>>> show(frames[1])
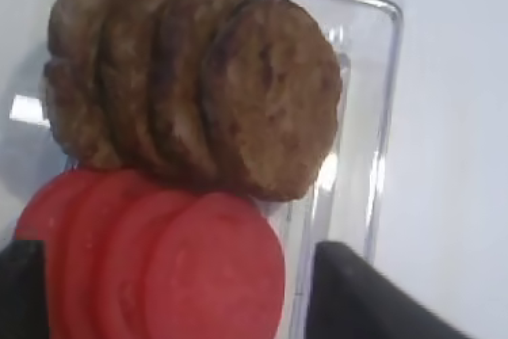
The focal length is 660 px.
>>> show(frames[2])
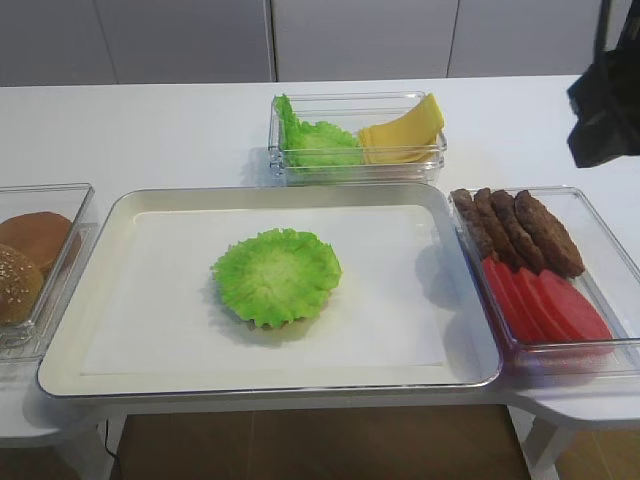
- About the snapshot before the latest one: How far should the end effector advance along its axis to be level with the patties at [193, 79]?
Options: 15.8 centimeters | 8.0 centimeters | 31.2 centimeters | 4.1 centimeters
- 15.8 centimeters
